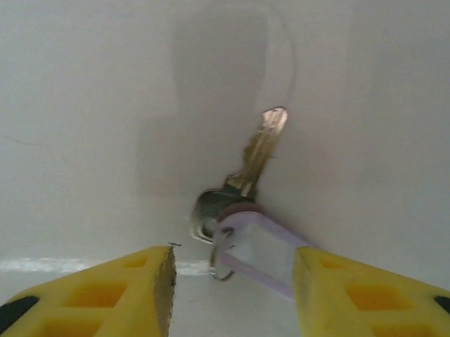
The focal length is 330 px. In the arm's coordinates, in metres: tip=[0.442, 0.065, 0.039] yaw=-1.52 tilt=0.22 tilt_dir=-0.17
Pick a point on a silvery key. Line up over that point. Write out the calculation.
Silvery key: pixel (255, 161)
Going straight down, the gripper lands at: (230, 231)
Gap right in the picture ~ 0.008 m
Gap up in the picture ~ 0.023 m
Picture right, in the arm's axes = (cos(yaw), sin(yaw)) = (cos(-1.52), sin(-1.52)) = (0.051, -0.999)
Picture up, in the arm's axes = (-sin(yaw), cos(yaw)) = (0.999, 0.051)
Move = gap right * picture right + gap up * picture up = 0.008 * (0.051, -0.999) + 0.023 * (0.999, 0.051) = (0.023, -0.007) m
Goal = tip + move = (0.442, 0.065) + (0.023, -0.007) = (0.465, 0.058) m
Length of the move = sqrt(0.023**2 + (-0.007)**2) = 0.024 m
Lined up to begin with (within 0.02 m)? 0.024 >= 0.02, so no
